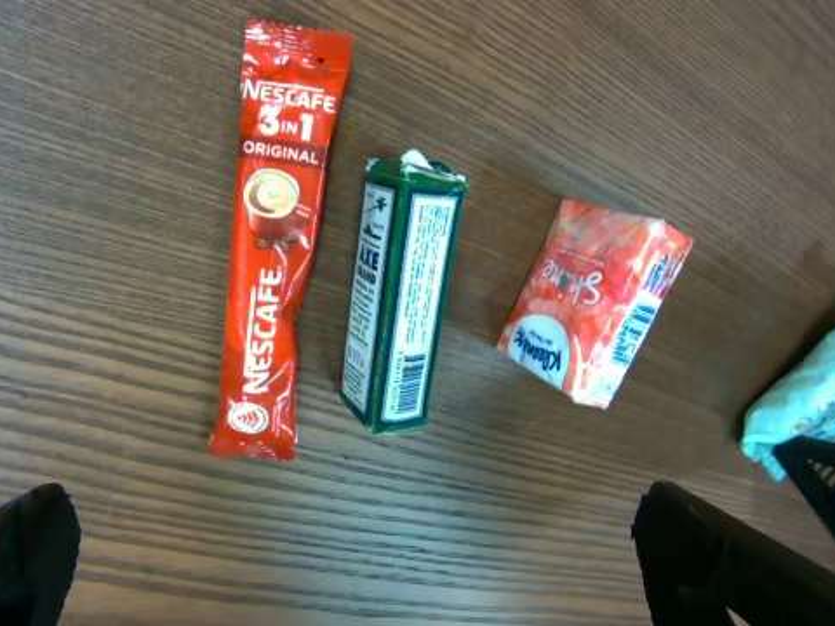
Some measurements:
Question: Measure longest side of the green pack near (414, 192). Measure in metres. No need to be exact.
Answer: 0.10 metres.

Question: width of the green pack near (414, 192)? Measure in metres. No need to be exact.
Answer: 0.03 metres.

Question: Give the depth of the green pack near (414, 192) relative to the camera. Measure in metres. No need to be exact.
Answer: 0.18 metres.

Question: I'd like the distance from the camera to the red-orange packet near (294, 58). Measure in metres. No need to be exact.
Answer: 0.18 metres.

